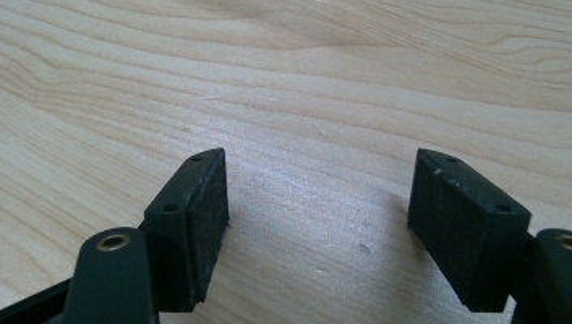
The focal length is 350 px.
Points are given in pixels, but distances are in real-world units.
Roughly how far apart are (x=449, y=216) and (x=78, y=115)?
5.09 inches

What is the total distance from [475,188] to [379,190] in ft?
0.138

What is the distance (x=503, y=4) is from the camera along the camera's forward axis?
0.518 feet

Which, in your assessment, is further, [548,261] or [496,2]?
[496,2]

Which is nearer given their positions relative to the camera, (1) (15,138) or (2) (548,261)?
(2) (548,261)

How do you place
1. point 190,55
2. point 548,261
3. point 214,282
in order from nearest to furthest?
1. point 548,261
2. point 214,282
3. point 190,55

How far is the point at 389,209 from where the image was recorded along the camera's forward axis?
11.2 cm

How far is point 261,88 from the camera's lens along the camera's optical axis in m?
0.136

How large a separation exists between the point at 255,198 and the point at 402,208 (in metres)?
0.047

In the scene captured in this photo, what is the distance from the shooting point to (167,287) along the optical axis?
7.0cm

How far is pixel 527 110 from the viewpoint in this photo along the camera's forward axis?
129 mm

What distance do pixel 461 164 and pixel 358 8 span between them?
0.099 m

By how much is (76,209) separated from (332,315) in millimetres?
87

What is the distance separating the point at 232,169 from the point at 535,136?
108 mm

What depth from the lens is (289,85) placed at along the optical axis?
0.137 m

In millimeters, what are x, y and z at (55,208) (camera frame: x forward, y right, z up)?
(115, -75, -15)

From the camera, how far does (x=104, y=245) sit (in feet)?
0.208

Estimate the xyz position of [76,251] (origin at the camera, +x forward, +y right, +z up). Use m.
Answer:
(0.108, -0.064, -0.027)

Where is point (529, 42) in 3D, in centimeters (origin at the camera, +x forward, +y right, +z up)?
(14.6, 10.3, 5.0)

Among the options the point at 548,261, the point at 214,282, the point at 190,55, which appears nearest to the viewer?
the point at 548,261

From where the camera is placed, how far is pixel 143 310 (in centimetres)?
4.9

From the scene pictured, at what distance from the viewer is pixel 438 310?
3.82 inches

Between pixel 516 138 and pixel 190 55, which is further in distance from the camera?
pixel 190 55
